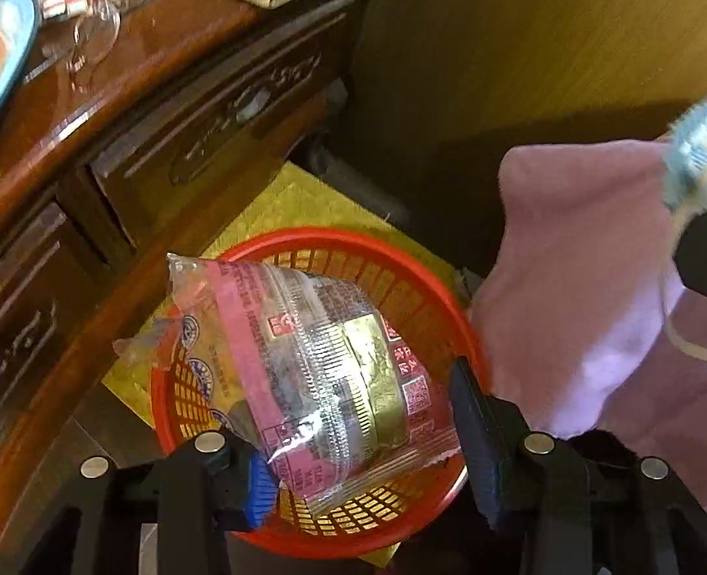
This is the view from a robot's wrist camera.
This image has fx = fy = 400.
<question>what's the real distance point [189, 229] to point [520, 244]
Roughly is fine.</question>
<answer>31 centimetres</answer>
<question>what's the real distance point [80, 15] to point [607, 302]
Roughly is fine.</question>
<answer>39 centimetres</answer>
<question>what's the real distance point [483, 102] to point [443, 271]
Roughly is fine.</question>
<answer>23 centimetres</answer>
<question>Along the viewing direction, how far away is point [483, 102]? Roughly is fine.</question>
<answer>46 centimetres</answer>
<question>Point [189, 229] and point [607, 302]: which of them is farther from the lens?</question>
<answer>point [189, 229]</answer>
<question>I want to know how far point [443, 271] is from the camera. Roughly is fine.</question>
<answer>49 centimetres</answer>
